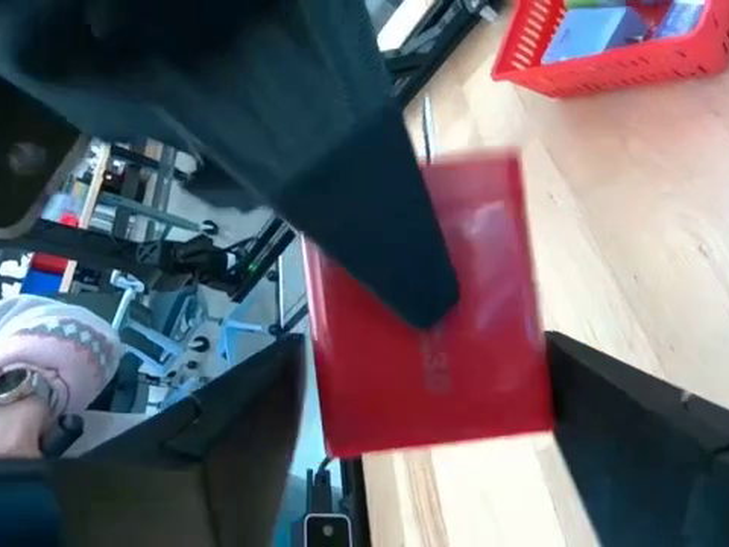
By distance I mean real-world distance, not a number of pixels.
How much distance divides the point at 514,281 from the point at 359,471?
0.42 meters

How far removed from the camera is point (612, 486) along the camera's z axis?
0.08 m

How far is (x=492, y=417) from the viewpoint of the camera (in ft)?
0.29

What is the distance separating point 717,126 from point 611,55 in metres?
0.07

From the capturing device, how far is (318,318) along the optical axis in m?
0.09

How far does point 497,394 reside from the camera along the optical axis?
0.09m

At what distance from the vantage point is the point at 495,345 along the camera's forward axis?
3.50 inches

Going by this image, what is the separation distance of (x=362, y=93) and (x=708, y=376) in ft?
0.83

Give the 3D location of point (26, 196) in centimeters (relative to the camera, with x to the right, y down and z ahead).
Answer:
(-8.5, -1.9, 12.6)

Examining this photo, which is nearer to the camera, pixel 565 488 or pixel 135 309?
pixel 565 488

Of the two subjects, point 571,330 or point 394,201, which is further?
point 571,330

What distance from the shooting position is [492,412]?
0.09m

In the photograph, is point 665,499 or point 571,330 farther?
point 571,330

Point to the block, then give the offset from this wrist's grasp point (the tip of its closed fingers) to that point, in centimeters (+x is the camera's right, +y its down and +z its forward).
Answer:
(451, 383), offset (0.2, 0.2, -2.0)

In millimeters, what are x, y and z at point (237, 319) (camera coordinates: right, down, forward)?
(-768, 281, 3023)

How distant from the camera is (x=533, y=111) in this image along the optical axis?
1.318 ft

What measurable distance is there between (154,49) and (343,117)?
0.03m

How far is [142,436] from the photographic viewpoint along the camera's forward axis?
0.06 metres
